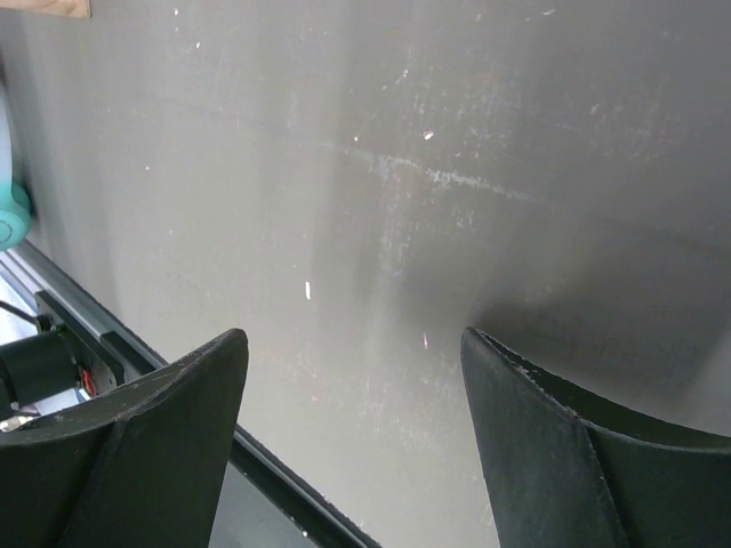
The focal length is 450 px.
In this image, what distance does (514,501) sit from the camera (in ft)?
0.332

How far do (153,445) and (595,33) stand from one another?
13.2 cm

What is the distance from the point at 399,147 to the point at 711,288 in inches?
3.75

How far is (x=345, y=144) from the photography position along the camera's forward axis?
0.164 m

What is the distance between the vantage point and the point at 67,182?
358 millimetres

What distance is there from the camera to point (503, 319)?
0.465ft

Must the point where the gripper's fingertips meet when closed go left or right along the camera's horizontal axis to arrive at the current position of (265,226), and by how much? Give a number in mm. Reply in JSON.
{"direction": "left", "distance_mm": 43}

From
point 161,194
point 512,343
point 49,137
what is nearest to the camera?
point 512,343

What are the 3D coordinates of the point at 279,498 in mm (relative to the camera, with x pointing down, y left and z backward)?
(137, 54, -277)

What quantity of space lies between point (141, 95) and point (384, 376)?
0.205 m

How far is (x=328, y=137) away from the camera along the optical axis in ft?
0.552

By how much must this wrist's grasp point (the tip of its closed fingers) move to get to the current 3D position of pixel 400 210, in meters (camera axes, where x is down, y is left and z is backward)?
(-0.044, -0.016, -0.007)

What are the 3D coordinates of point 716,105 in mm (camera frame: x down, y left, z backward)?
(-37, -75, -95)

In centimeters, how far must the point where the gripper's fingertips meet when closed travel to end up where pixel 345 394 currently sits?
6.4

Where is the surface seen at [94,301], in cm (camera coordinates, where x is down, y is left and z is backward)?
(2.4, 26.7, -43.6)

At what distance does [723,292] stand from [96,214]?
37.6 cm

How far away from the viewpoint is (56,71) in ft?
1.027

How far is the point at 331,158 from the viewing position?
170 mm

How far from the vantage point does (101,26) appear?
25.6cm

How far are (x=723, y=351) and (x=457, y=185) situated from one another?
81 mm

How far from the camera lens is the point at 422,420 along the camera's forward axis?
0.580 feet

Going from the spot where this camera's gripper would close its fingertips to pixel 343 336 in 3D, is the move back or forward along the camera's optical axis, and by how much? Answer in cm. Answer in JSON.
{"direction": "forward", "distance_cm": 4.4}

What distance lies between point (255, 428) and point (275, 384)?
48 mm

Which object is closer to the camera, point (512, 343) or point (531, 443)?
point (531, 443)

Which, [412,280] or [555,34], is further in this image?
[412,280]

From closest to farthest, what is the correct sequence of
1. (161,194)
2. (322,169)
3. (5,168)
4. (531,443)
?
(531,443), (322,169), (161,194), (5,168)
